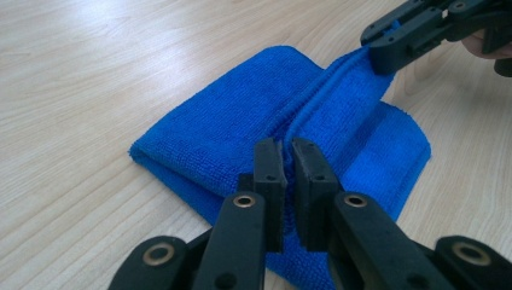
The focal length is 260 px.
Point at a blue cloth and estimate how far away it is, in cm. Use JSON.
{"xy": [372, 150], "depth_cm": 17.0}
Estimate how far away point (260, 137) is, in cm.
16.4
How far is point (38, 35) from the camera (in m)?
0.246
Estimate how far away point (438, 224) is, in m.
0.157
